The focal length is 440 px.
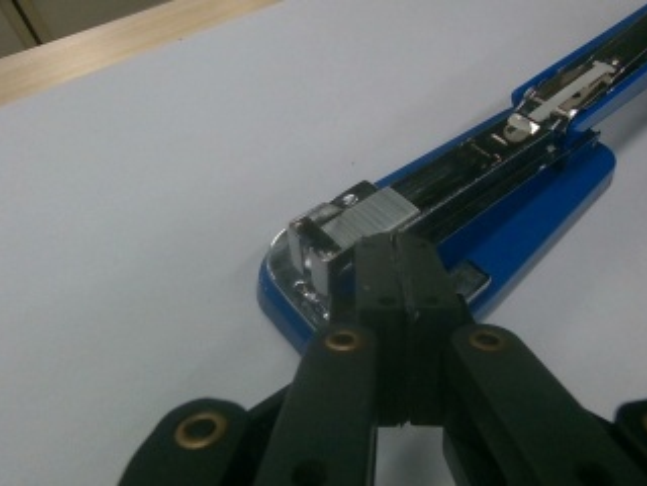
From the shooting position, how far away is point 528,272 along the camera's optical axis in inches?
5.43

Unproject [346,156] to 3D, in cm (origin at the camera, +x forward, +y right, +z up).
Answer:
(17.8, 1.0, 3.5)

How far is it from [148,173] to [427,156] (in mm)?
109

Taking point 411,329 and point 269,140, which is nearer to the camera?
point 411,329

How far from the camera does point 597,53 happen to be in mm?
158

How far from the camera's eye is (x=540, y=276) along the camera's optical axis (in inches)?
5.38

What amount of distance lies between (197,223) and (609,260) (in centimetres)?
14.1

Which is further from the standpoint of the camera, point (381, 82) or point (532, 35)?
point (532, 35)

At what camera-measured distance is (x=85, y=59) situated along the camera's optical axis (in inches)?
11.02

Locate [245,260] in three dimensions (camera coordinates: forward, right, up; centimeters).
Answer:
(14.8, -2.6, -0.6)

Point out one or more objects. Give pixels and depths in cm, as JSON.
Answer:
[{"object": "blue stapler", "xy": [484, 191], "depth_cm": 12.8}]

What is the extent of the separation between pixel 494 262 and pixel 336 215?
58 millimetres

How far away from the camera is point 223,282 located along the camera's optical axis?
14.3 cm

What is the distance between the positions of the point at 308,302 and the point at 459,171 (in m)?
0.057

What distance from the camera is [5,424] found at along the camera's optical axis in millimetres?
118

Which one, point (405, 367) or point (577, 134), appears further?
point (577, 134)

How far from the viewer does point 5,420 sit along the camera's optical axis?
0.390ft

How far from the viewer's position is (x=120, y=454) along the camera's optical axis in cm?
11.2
